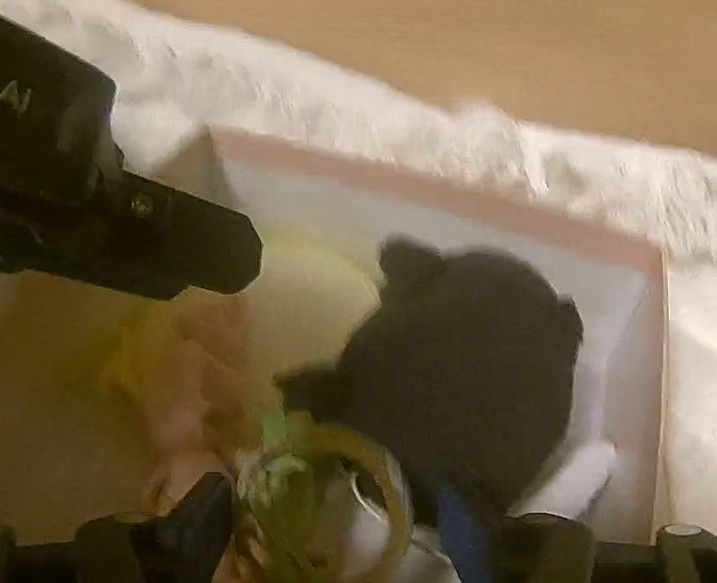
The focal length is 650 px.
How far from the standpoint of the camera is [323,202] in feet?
0.88

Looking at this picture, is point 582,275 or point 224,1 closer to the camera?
point 582,275

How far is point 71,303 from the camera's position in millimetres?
209

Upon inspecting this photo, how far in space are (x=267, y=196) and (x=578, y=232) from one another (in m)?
0.13

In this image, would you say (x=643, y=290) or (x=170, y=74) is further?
(x=170, y=74)

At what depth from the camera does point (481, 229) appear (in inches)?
9.68

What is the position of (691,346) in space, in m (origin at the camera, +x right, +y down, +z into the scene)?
(0.136, 0.020, 0.242)

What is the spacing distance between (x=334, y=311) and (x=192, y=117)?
4.72 inches

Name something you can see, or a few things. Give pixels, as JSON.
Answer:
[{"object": "green-and-yellow leafy ring", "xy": [326, 505]}, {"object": "pink-rimmed white box", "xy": [658, 304]}, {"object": "black soft toy", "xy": [466, 347]}]

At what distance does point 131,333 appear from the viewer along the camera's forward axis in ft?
0.76

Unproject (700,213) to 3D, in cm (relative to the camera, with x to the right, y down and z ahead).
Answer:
(14.4, -3.5, 24.8)

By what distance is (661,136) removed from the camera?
270mm

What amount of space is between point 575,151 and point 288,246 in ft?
0.43

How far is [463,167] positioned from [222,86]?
0.12 m

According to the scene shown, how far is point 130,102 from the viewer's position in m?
0.29

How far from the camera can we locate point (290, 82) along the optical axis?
0.30 metres

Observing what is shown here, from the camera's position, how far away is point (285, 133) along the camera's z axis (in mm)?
297
